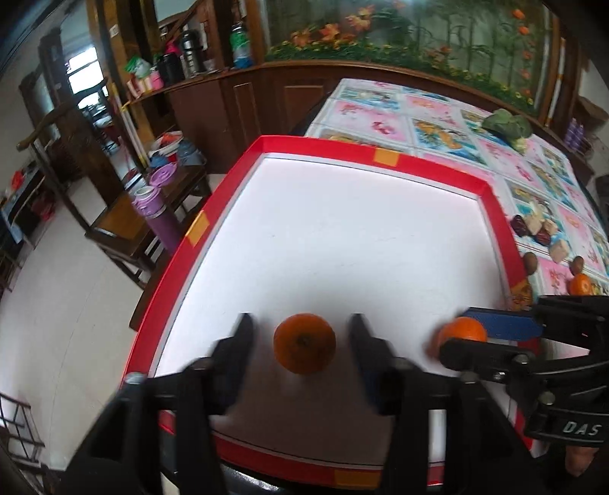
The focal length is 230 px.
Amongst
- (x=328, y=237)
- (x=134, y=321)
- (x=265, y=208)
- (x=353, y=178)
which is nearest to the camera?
(x=328, y=237)

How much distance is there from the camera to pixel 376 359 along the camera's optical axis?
0.081 m

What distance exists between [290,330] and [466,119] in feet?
1.943

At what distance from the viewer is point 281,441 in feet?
0.329

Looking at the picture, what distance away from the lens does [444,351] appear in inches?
3.97

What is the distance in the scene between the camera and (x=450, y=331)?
0.111m

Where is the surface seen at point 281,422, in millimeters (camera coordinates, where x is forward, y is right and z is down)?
(107, -12, 91)

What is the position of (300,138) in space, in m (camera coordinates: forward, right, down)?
(0.222, -0.002, -0.123)

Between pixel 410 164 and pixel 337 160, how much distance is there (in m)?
0.078

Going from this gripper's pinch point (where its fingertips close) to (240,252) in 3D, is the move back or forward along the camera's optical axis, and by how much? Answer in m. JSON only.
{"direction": "forward", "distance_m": 0.041}

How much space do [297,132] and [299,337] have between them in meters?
0.288

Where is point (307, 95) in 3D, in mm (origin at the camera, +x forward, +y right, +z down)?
(1120, 31, -937)

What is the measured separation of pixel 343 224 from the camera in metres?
0.186

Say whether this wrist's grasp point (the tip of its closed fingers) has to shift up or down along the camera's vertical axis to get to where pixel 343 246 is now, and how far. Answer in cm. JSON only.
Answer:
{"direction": "up", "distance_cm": 4.3}

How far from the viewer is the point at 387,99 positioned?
0.413m

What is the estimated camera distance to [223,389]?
0.069 m

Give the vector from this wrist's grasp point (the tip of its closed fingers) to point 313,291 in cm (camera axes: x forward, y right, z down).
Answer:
(2.1, 0.8, -1.3)

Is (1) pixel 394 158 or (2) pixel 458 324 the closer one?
(2) pixel 458 324

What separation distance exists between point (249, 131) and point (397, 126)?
4.134 feet

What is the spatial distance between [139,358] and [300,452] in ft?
0.357

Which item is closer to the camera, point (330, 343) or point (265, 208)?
point (330, 343)

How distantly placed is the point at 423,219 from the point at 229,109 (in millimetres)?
1392

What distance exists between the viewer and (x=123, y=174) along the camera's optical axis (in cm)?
184.3

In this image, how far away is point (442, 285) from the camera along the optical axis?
0.152 meters

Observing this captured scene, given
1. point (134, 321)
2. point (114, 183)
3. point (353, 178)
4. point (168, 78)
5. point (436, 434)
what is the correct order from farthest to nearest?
1. point (168, 78)
2. point (114, 183)
3. point (134, 321)
4. point (353, 178)
5. point (436, 434)

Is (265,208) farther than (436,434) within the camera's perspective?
Yes

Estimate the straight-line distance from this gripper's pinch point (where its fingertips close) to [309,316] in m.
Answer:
0.015
